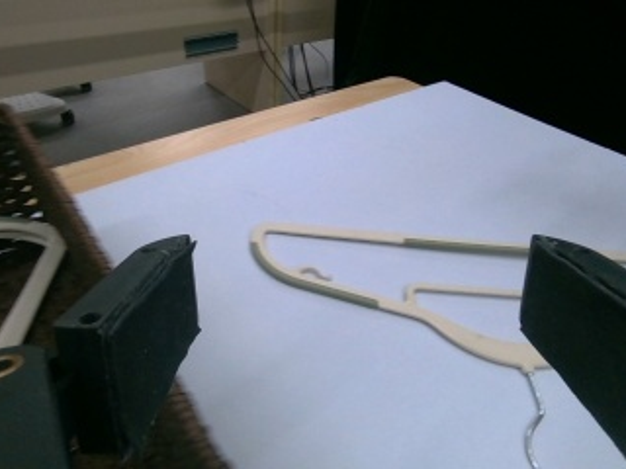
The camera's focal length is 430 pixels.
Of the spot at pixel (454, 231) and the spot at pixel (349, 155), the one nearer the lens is the spot at pixel (454, 231).
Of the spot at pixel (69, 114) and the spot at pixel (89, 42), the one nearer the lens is the spot at pixel (89, 42).
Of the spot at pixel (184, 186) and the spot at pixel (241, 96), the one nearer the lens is the spot at pixel (184, 186).
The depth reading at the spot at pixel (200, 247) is 360 millimeters.
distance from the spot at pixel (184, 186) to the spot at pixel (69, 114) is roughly 1590 millimeters
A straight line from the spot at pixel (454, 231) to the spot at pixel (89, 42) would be 1310 millimeters long.
